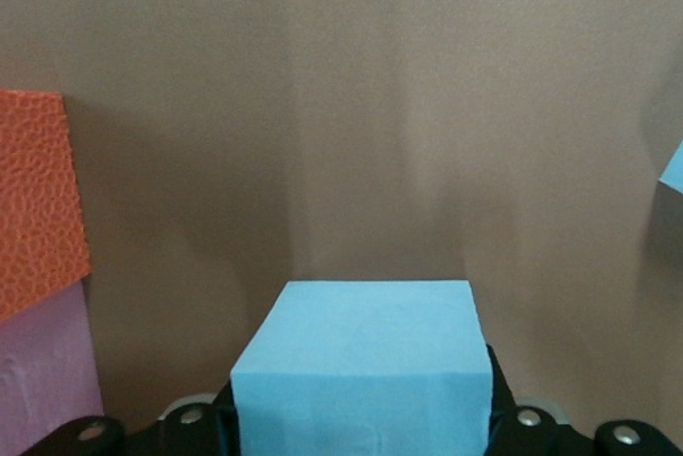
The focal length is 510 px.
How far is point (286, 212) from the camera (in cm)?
16.7
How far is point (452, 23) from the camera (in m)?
0.158
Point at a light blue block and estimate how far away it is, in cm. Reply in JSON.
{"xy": [362, 382], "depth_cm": 11.9}
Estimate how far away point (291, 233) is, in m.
0.168
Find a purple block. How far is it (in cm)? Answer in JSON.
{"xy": [38, 385], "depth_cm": 14.8}
